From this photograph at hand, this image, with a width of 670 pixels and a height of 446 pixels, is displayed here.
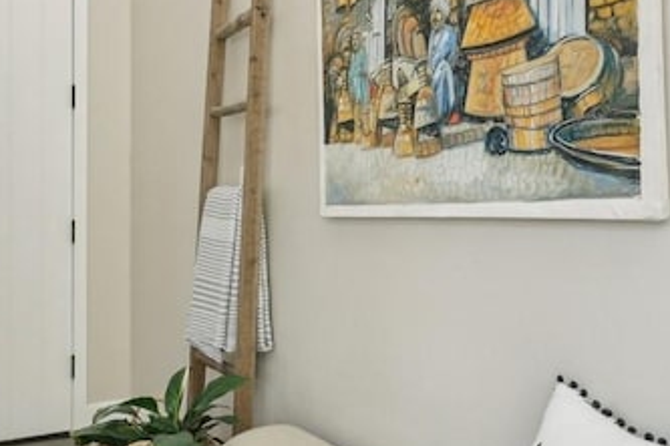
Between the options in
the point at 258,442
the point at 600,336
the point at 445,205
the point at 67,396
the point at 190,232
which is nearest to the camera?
the point at 600,336

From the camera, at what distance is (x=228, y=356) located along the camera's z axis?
86.6 inches

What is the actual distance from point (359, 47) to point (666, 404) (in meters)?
1.03

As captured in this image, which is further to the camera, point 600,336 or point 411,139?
point 411,139

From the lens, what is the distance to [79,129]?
316cm

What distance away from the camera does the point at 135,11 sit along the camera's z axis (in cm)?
323

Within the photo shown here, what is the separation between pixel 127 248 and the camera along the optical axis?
327cm

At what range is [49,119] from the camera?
3111 mm

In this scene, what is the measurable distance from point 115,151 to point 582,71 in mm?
2492

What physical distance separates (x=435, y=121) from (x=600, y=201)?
432 millimetres

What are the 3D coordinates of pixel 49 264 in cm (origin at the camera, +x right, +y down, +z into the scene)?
(-122, 18, 312)

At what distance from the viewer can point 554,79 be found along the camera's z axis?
1.23 meters

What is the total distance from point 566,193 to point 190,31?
1.85 metres

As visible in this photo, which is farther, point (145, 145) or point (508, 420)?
point (145, 145)

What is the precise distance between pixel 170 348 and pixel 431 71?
1.79m

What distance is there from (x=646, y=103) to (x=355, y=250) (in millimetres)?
836

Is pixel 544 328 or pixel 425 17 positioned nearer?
pixel 544 328

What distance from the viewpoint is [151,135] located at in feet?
9.94

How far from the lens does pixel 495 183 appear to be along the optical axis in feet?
4.44

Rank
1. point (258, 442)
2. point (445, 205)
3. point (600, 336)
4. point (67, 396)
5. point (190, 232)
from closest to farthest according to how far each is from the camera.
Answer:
point (600, 336) < point (445, 205) < point (258, 442) < point (190, 232) < point (67, 396)

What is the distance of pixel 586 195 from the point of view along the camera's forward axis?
118cm

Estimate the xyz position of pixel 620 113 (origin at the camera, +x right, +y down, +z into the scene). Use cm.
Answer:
(43, -17, 113)

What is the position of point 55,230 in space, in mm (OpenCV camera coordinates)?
(-1202, 30, 3131)
